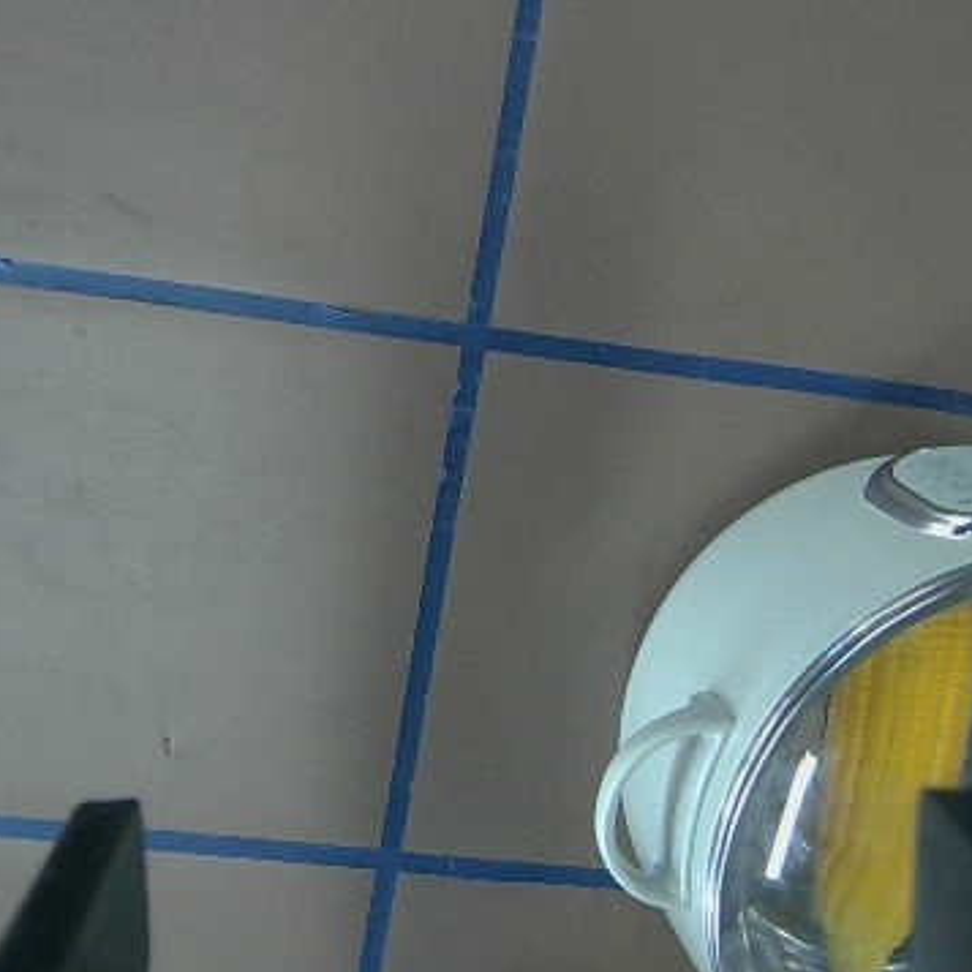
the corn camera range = 466 mm
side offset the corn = right 164 mm
